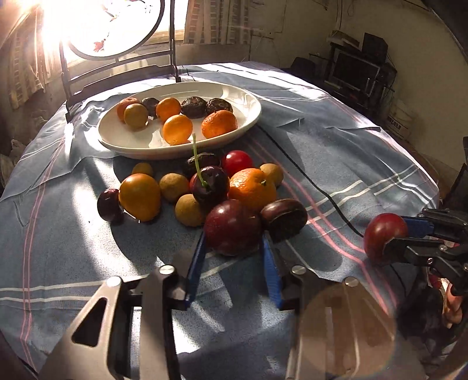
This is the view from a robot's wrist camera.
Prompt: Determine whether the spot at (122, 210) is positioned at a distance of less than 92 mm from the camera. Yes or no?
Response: no

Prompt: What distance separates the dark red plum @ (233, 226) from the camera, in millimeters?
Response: Roughly 107 mm.

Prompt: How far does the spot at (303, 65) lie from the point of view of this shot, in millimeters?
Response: Approximately 1026 mm.

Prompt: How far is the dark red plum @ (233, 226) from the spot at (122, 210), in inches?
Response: About 4.2 in, straight-line.

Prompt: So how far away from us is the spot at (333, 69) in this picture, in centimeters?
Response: The camera is 115.8 cm from the spot at (333, 69).

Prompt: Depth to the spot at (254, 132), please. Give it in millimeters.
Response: Depth: 247 mm.

